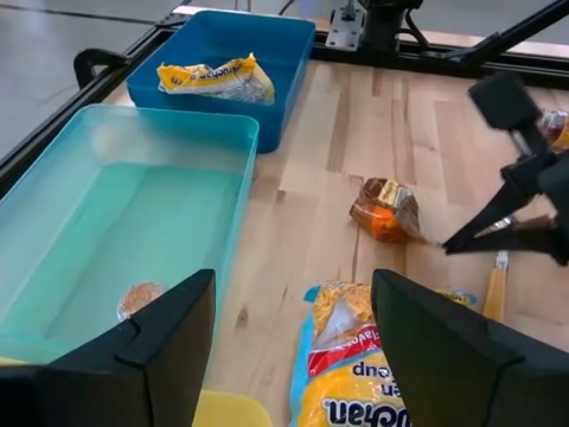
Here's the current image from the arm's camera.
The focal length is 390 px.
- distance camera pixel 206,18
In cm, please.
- 59.4 centimeters
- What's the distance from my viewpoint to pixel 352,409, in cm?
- 21.6 centimeters
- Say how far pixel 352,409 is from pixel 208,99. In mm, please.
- 324 millimeters
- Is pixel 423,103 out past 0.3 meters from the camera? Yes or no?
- Yes
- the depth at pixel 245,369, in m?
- 0.273 meters
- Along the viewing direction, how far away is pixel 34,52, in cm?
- 253.3 centimeters
